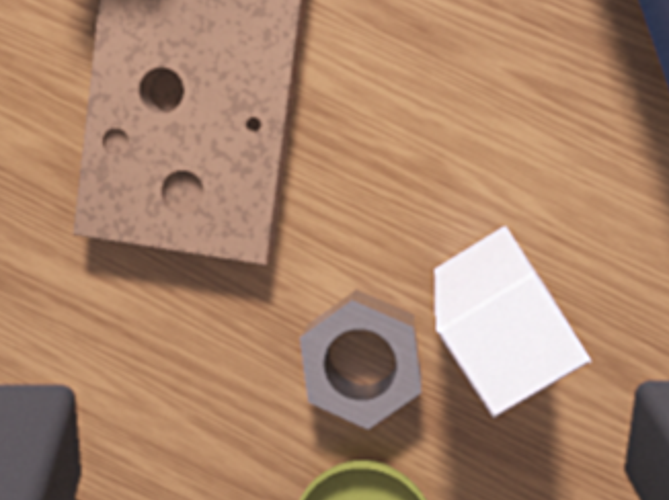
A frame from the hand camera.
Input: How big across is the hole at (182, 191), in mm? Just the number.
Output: 15
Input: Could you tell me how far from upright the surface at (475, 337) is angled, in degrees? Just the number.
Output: 90
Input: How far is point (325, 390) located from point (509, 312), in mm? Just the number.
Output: 104
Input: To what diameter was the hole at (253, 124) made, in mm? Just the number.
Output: 6
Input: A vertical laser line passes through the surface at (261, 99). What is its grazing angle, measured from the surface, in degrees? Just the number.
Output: 90
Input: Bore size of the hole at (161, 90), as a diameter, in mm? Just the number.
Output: 16
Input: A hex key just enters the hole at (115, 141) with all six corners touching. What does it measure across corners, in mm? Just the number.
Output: 10
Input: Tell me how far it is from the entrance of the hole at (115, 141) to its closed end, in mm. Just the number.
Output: 3
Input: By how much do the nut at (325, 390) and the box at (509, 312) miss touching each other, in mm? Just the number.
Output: 15
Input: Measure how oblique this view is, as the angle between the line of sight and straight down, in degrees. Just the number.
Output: 10
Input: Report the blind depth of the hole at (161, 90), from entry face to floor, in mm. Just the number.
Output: 14
